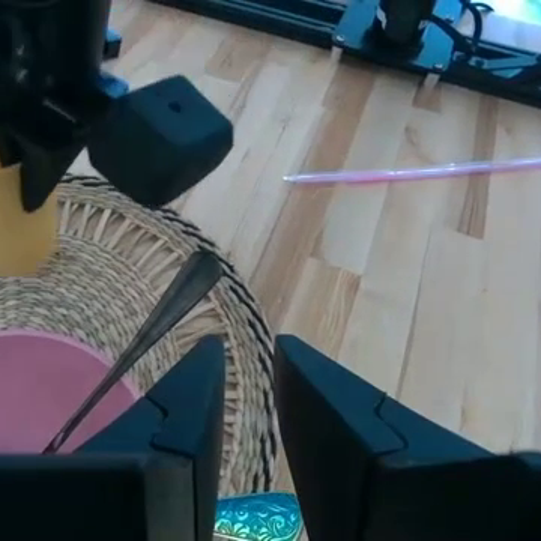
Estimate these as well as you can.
Is the utensil @ column 129, row 361 on the gripper's right or left side? -> left
Give the up/down error between the gripper's forward axis and the utensil @ column 129, row 361, measured in the wrist camera view. I need it in millimetres. -> 69mm down
find the forward offset of the utensil @ column 129, row 361 from the fingertips along the approach axis
I need it in millimetres. -> 119mm
